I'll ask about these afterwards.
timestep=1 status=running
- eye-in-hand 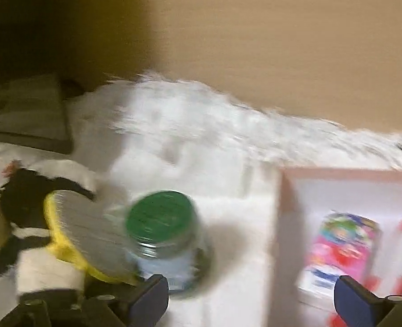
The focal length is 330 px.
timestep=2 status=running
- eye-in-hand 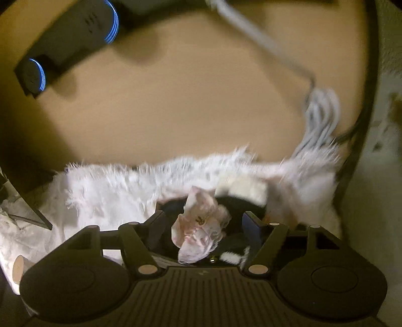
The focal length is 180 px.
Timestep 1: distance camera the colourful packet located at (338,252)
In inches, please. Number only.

11.3

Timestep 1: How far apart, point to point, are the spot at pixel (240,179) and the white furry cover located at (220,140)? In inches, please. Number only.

2.1

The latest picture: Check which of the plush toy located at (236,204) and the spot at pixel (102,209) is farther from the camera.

spot at pixel (102,209)

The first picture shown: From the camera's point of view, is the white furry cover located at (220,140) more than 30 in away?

No.

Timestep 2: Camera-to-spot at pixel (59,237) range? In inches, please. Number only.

14.0

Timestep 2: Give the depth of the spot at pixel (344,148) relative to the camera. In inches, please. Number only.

8.3

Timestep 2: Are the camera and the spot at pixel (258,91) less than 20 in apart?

Yes.

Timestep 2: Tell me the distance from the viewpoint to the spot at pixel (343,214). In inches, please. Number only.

8.3

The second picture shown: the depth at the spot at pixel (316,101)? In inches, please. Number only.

7.9

